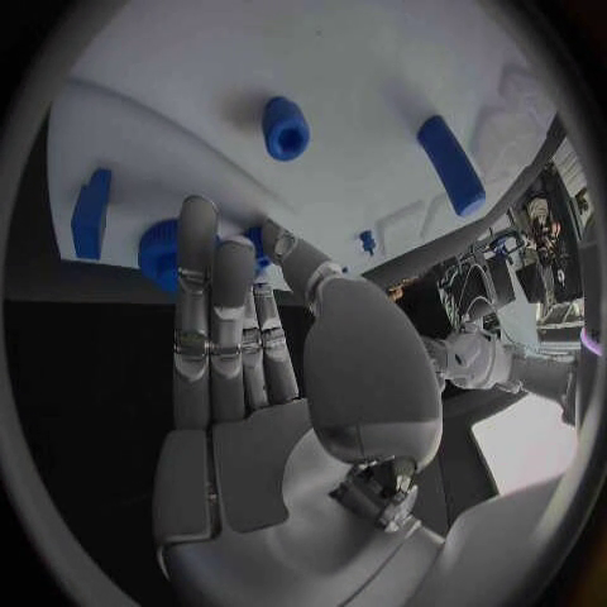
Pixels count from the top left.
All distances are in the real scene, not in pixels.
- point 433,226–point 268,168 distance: 238 mm
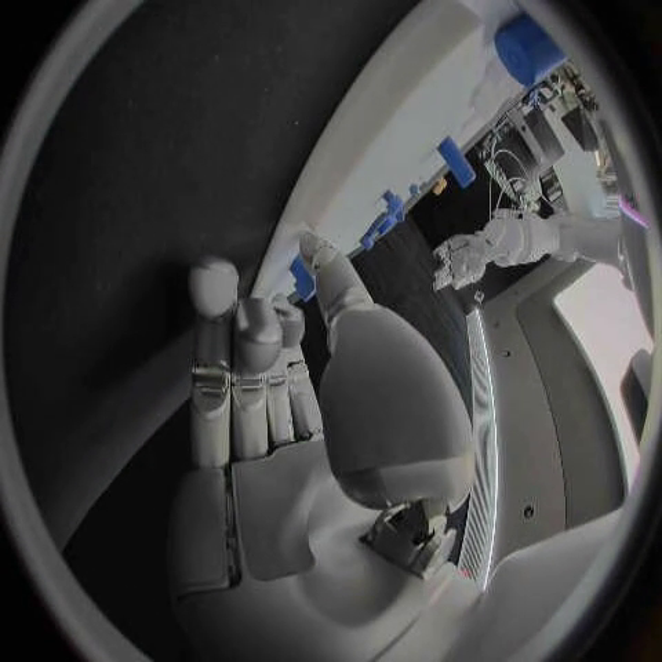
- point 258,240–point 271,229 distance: 9 mm
